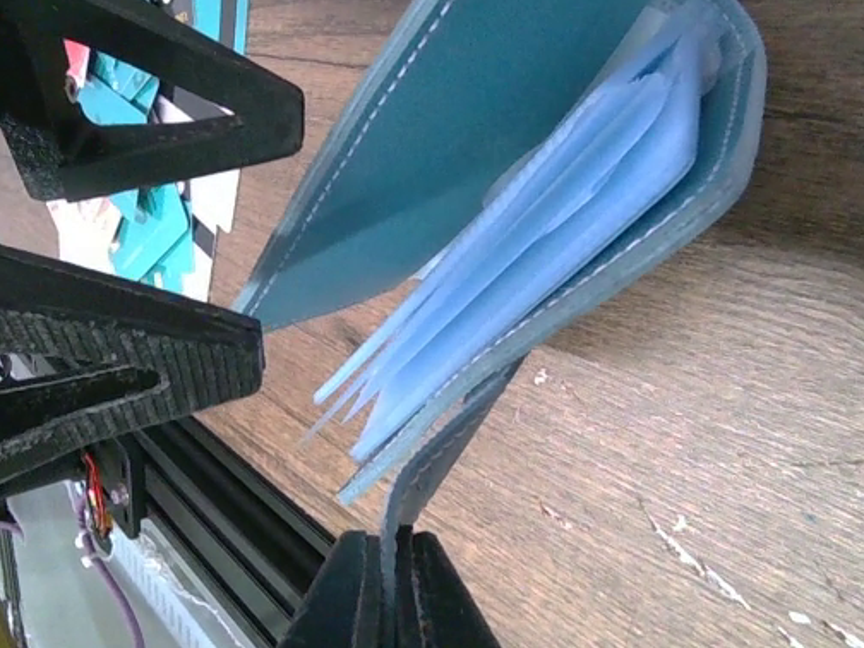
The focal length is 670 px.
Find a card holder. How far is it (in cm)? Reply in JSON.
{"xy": [496, 107], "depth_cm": 11.5}
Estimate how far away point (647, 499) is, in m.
0.163
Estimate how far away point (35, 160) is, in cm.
16.2
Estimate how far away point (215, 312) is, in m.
0.101
